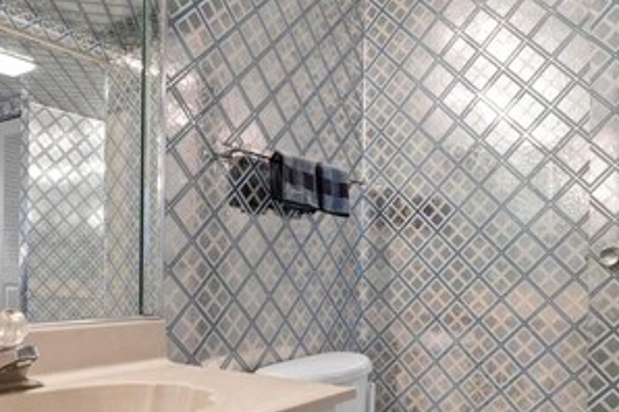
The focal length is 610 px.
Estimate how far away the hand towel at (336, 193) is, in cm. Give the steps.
Opposite edges: (332, 165), (333, 216)
True size ≈ 17.3 cm
Size in pixels = √((333 - 332)² + (216 - 165)²) = 51 px
Distance from the camera = focal length × true size / size in pixels = 610 × 17.3 / 51 = 206.9 cm
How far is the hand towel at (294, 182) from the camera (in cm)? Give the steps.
Opposite edges: (295, 156), (295, 212)
True size ≈ 17.6 cm
Size in pixels = 212 - 156 = 56 px
Distance from the camera = focal length × true size / size in pixels = 610 × 17.6 / 56 = 191.7 cm
